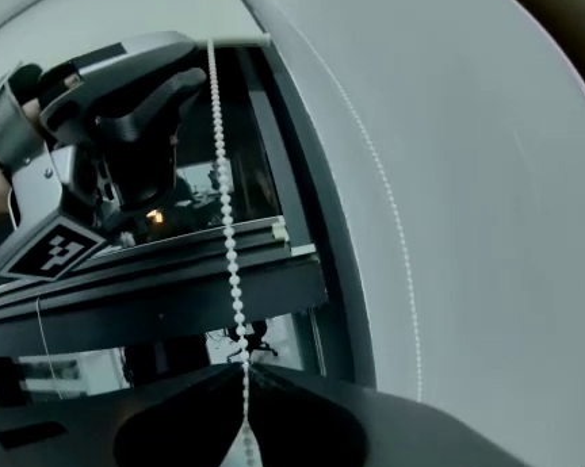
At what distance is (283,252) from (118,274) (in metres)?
0.225

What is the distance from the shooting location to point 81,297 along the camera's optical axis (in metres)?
0.177

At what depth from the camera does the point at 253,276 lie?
266 millimetres

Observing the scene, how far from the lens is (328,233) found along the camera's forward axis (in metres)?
0.263

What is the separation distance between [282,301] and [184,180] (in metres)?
0.222

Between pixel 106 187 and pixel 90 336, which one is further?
pixel 90 336

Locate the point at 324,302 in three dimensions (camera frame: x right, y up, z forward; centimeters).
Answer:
(4.8, -9.7, 28.7)

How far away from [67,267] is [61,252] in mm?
22

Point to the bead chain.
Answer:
(230, 242)

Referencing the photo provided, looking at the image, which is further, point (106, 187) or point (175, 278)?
point (175, 278)

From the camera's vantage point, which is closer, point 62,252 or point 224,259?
point 62,252

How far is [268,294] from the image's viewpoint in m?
0.267

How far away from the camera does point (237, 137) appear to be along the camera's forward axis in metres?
0.303

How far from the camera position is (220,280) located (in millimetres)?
249

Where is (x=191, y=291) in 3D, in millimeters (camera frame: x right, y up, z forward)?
(-129, -74, 235)

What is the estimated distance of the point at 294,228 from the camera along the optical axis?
0.279m

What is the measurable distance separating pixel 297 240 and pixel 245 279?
0.087 metres

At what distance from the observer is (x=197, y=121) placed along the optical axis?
0.975 ft
